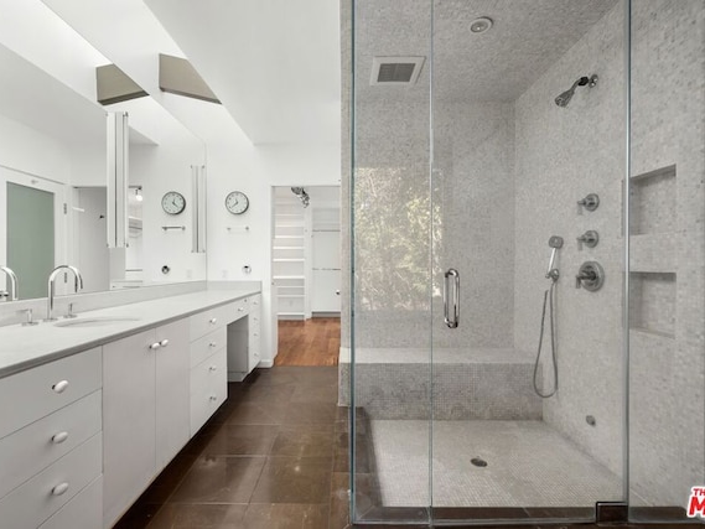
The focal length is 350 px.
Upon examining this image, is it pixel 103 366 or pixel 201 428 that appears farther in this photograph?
pixel 201 428

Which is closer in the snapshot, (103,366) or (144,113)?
(103,366)

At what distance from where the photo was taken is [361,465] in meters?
1.58

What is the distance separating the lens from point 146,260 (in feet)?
9.27

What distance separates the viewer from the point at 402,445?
1.87 meters

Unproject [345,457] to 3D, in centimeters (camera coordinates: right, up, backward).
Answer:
(-4, -110, -200)

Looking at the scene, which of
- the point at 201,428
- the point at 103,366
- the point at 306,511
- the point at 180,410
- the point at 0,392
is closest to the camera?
the point at 0,392

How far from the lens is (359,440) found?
1.69 metres

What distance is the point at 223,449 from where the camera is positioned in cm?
209

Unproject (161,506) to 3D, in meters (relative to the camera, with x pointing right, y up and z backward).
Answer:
(-0.87, -1.11, -1.60)

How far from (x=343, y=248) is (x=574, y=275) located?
1576 mm

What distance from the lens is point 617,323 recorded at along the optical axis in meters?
1.65

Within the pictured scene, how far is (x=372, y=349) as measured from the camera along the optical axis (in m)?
2.12

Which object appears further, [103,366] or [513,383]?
[513,383]

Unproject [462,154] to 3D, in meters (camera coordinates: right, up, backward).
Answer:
(0.64, 0.64, -2.03)

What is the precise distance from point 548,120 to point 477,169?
44 centimetres

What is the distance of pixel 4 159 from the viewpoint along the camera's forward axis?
150 cm

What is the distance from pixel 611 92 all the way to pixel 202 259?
3527 mm

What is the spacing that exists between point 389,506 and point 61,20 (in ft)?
9.52

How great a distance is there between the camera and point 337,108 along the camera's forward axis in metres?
3.14

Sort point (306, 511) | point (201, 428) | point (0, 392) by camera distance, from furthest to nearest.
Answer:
1. point (201, 428)
2. point (306, 511)
3. point (0, 392)

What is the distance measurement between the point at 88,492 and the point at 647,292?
2.38 meters

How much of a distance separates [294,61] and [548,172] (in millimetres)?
1791
